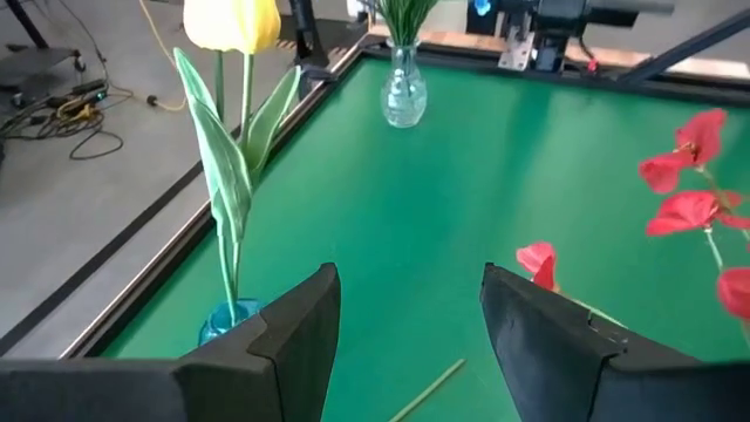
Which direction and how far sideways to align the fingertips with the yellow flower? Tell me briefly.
Close to 87 mm to the left.

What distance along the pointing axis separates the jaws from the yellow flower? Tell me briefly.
Roughly 116 mm ahead of the tips.

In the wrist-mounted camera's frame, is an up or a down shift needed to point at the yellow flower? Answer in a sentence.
I'd say up.

